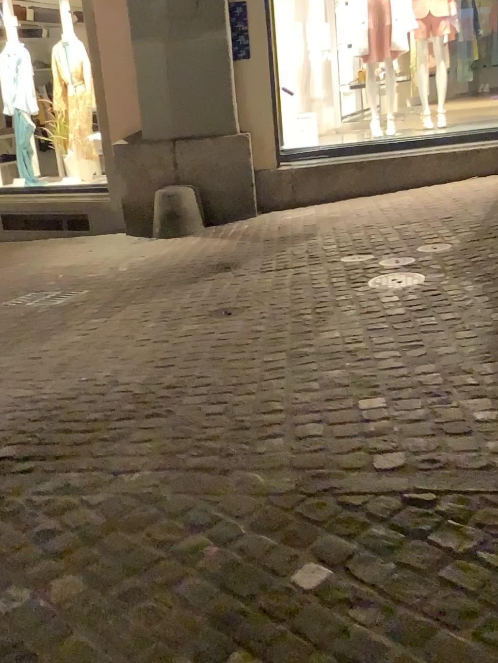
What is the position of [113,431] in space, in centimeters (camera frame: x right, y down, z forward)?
(-48, 35, 288)

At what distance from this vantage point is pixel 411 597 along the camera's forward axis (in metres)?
1.82

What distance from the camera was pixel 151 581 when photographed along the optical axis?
2.00 m

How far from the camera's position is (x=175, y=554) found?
6.87 feet

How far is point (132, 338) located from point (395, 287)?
1.36 m

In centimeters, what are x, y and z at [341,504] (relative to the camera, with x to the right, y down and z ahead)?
(25, 46, 221)

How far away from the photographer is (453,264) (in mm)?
4495

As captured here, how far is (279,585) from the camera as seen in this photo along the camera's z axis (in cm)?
192

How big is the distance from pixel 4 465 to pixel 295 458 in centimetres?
98

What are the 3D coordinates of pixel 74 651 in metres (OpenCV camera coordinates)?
(-0.38, 0.70, 1.81)

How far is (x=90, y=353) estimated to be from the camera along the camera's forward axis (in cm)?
386

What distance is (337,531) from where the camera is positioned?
6.86 ft

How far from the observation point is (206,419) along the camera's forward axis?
2.86 metres

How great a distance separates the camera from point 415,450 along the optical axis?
8.01ft
